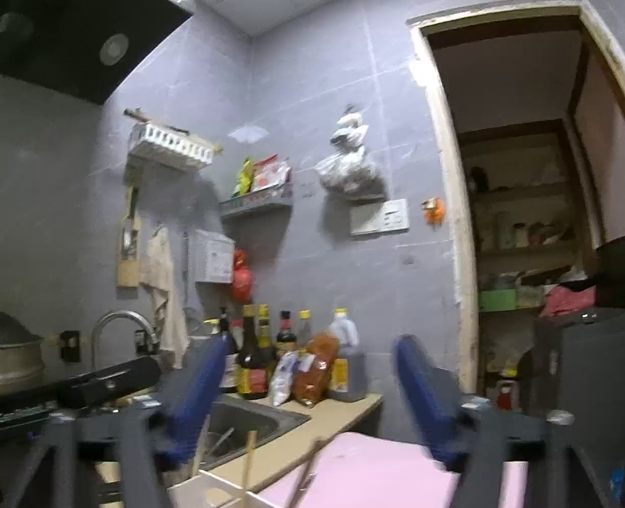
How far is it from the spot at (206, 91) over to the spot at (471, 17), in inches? Roughly 40.6 in.
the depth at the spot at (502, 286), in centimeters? Roughly 168.8 cm.
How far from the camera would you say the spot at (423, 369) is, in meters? Roughly 0.105 m.
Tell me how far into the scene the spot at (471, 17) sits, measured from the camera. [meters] Roughly 0.760 m.
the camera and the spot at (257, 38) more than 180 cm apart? No.
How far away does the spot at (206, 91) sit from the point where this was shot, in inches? Roughly 41.5 in.
